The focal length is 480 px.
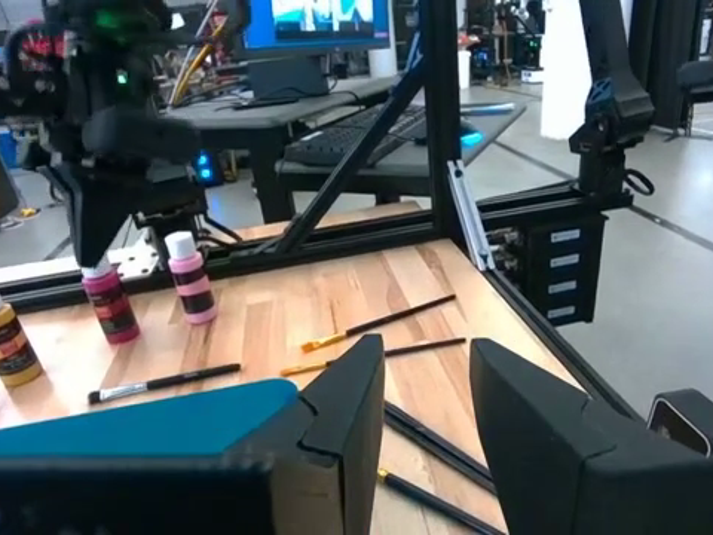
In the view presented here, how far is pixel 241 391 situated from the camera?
1.056 ft

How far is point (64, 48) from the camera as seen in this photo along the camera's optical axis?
0.331 m

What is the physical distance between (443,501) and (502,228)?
46.5cm

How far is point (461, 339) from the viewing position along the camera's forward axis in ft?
1.472

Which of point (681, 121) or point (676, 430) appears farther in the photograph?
point (681, 121)

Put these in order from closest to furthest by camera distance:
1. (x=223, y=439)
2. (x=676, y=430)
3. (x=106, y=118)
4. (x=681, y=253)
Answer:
(x=676, y=430) < (x=106, y=118) < (x=223, y=439) < (x=681, y=253)

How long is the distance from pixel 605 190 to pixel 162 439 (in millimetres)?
638

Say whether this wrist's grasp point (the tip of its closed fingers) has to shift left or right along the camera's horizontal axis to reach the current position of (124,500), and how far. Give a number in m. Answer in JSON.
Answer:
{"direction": "left", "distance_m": 0.034}

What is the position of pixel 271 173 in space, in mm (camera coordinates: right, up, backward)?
(-164, 183, -945)

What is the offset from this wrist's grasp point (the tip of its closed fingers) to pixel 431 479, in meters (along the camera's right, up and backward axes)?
(0.034, -0.121, -0.206)

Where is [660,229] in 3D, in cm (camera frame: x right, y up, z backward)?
(161.1, 20.1, -245.0)

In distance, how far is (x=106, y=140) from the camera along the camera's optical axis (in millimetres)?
295

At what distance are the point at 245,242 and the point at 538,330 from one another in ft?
1.342

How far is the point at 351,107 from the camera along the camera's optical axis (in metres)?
1.041

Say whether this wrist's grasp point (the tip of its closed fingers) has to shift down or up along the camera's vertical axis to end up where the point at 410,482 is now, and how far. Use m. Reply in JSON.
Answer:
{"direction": "down", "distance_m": 0.122}

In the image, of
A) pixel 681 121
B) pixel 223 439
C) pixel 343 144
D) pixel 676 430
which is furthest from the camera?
pixel 681 121

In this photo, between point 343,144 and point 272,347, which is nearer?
point 272,347

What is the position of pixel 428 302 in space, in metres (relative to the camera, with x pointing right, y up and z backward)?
(0.079, -0.038, -0.520)

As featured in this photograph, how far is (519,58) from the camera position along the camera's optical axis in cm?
485.9

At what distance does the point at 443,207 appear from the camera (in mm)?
645

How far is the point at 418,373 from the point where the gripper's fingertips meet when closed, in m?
0.315

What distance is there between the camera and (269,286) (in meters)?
0.602

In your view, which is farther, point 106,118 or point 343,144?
point 343,144

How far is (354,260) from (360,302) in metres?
0.110

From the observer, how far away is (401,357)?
0.438m

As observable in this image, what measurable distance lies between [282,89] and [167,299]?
0.640 m

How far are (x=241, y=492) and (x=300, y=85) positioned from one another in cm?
112.0
